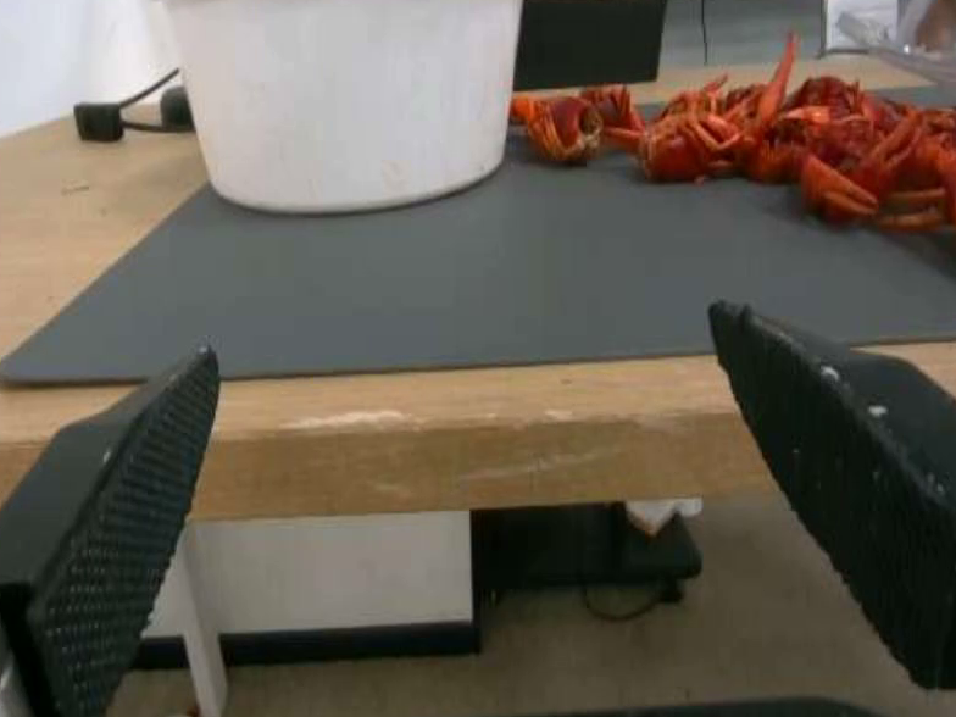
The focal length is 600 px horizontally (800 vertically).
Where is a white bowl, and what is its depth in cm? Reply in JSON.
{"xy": [343, 79], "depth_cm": 27.7}
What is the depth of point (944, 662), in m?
0.069
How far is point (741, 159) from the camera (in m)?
0.314
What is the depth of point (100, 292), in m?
0.243
